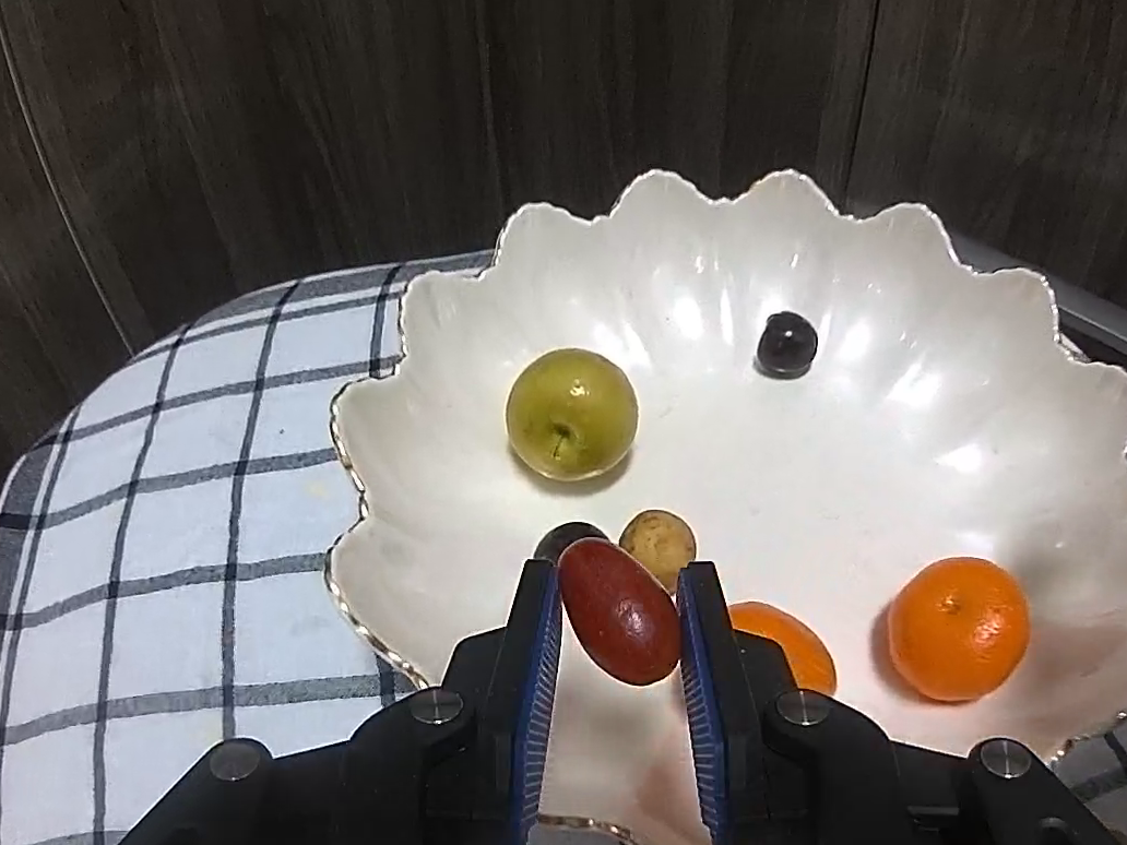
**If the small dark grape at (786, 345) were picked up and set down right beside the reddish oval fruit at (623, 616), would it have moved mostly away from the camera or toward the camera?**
toward the camera

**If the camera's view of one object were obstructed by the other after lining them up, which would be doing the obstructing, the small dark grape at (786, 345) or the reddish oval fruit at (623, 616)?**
the reddish oval fruit

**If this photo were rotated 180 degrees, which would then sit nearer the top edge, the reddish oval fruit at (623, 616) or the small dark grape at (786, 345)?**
the reddish oval fruit

